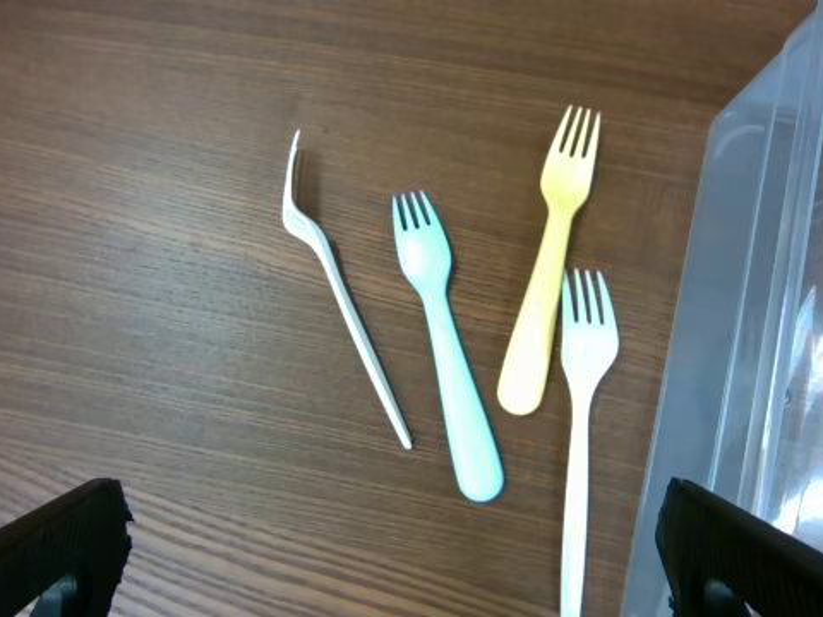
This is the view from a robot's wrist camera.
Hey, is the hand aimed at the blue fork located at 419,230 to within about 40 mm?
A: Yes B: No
A
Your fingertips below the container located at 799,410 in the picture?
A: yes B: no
A
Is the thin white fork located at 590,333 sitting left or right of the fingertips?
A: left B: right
B
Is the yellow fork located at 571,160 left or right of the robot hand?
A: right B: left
A
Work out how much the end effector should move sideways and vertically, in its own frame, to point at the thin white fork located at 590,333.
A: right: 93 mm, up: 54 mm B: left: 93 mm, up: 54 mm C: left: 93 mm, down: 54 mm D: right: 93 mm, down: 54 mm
D
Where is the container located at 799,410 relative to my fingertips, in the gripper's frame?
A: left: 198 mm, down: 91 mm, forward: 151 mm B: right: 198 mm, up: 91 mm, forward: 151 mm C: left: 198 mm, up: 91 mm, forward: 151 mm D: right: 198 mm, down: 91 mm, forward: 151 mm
D
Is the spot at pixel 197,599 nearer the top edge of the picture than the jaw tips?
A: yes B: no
B
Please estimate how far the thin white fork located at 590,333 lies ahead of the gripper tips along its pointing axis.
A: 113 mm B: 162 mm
B
